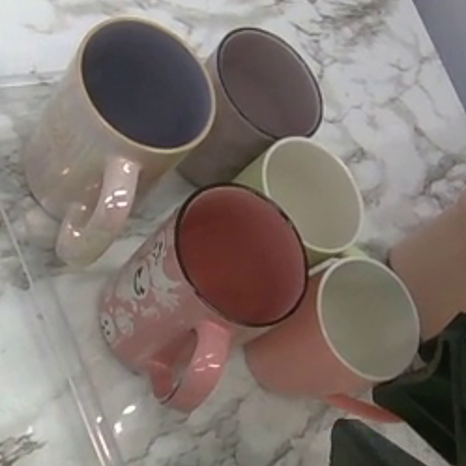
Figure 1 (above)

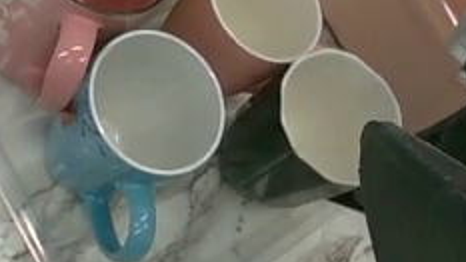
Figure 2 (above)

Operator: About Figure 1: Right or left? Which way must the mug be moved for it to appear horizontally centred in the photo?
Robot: right
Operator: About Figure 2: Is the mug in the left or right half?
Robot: left
